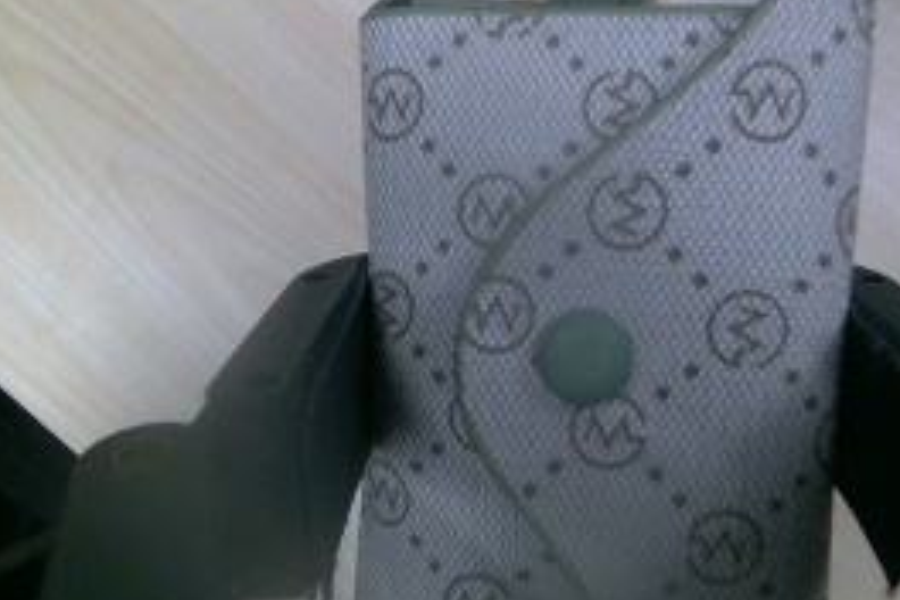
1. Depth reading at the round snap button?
Looks like 7.7 centimetres.
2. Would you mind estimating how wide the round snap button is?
Somewhere near 1.0 centimetres.
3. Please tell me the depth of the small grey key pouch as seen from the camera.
The camera is 7.6 centimetres from the small grey key pouch.
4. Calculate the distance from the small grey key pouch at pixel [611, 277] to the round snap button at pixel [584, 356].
Best guess: 0.9 centimetres.
